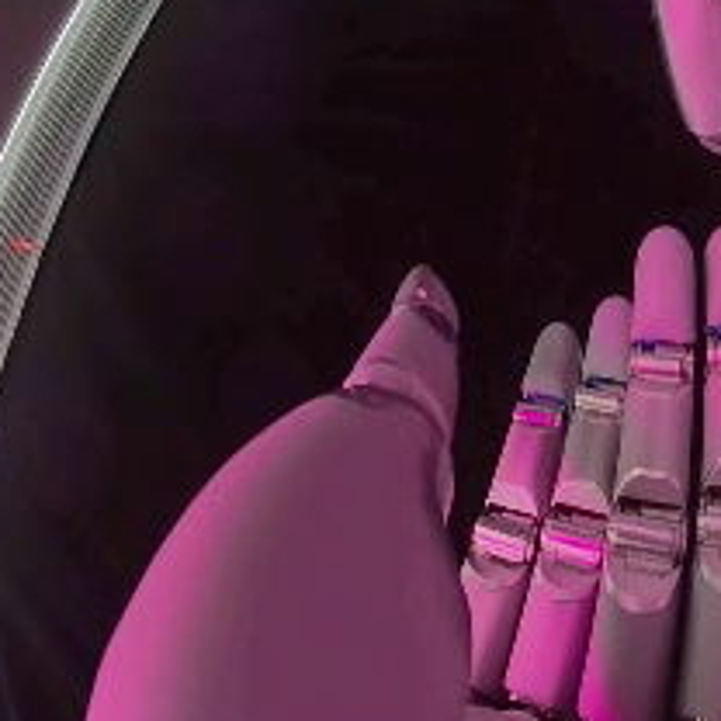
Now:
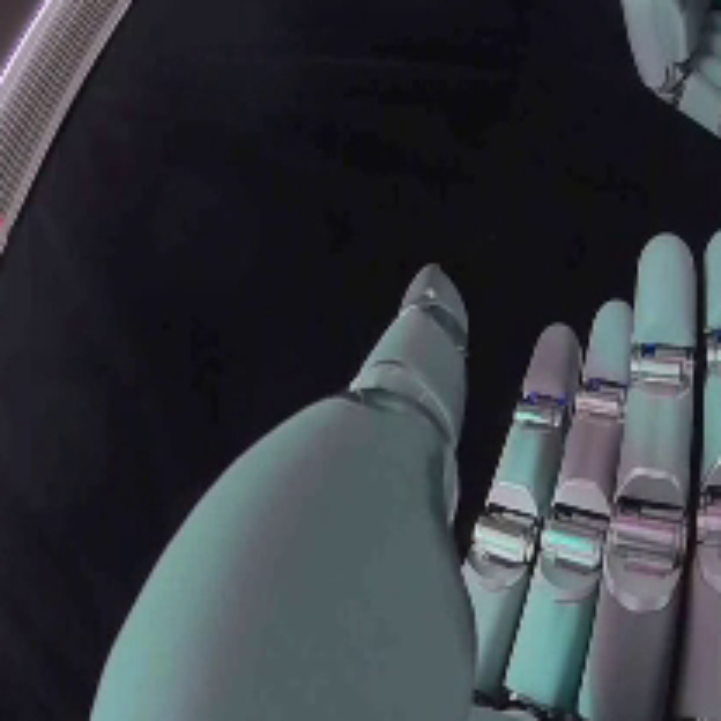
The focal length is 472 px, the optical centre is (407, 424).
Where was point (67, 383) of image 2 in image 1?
[102, 403]
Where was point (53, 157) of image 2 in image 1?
[78, 179]
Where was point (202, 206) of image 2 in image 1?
[231, 222]
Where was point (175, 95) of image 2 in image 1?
[198, 112]
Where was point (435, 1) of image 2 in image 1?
[455, 5]
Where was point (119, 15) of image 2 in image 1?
[137, 35]
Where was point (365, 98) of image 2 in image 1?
[391, 106]
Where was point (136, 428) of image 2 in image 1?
[174, 446]
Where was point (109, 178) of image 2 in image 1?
[135, 198]
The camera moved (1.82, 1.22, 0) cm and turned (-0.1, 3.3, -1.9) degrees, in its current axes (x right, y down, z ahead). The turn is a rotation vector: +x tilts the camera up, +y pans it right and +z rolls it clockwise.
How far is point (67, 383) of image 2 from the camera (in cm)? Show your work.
In image 1: (102, 403)
Lens distortion: too large to triangulate
Depth: about 86.1 cm
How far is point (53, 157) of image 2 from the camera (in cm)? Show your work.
In image 1: (78, 179)
Lens distortion: too large to triangulate
Depth: about 109.7 cm
